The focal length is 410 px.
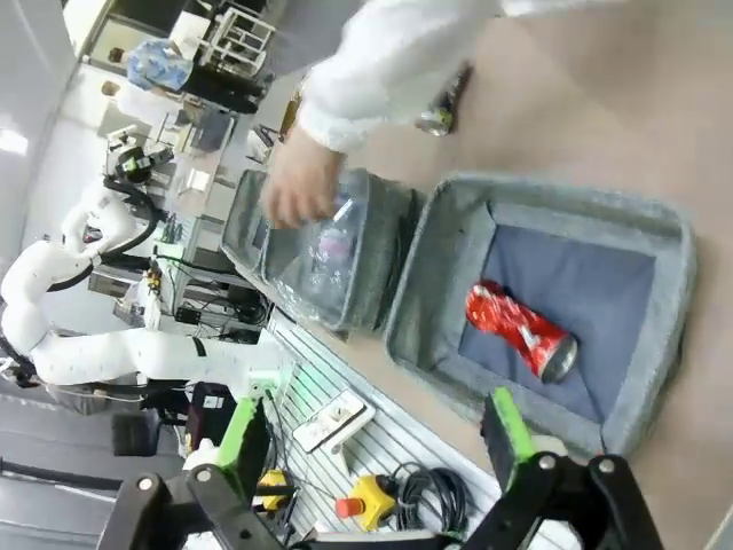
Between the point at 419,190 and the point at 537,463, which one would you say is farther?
the point at 419,190

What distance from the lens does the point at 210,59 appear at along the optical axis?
4.08 metres

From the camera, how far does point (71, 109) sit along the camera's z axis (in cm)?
386.0

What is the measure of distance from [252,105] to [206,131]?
2352 mm

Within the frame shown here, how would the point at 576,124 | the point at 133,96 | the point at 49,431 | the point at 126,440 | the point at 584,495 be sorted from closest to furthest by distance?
the point at 584,495
the point at 576,124
the point at 126,440
the point at 49,431
the point at 133,96

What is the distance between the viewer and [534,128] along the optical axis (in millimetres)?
456

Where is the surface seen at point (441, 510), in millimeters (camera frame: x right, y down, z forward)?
(115, 355, 573)

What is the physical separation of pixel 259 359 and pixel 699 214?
98.2 cm

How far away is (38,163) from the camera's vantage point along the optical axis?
3836 millimetres

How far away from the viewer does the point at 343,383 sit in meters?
0.87

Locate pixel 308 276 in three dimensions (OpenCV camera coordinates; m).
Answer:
(-0.111, -0.012, 0.771)

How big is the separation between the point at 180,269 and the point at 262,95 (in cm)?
283.7

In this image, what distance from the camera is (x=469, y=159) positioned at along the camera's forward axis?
1.753 ft

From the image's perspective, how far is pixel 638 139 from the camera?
347 millimetres

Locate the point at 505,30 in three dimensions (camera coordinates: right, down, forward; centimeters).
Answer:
(20.6, -37.7, 51.4)

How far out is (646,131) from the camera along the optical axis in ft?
1.11

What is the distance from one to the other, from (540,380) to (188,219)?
2.29 meters

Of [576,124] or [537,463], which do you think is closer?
[537,463]

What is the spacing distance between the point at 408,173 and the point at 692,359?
1.572 feet

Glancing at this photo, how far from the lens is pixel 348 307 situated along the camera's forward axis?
0.54 metres

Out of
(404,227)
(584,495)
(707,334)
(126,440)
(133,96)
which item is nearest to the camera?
(584,495)

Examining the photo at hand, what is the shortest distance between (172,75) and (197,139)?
2.08m

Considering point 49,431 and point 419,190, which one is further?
point 49,431
